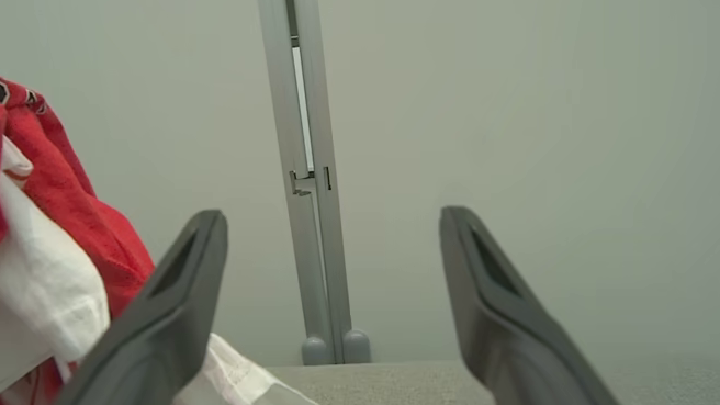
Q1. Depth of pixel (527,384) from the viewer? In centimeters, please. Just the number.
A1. 7.5

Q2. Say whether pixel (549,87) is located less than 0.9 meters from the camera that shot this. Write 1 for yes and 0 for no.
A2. 1

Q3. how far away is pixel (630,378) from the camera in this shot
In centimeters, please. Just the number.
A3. 45.6

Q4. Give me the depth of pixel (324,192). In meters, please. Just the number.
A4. 0.700

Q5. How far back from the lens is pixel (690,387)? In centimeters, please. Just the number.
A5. 44.1

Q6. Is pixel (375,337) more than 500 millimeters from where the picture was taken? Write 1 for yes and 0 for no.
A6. 1

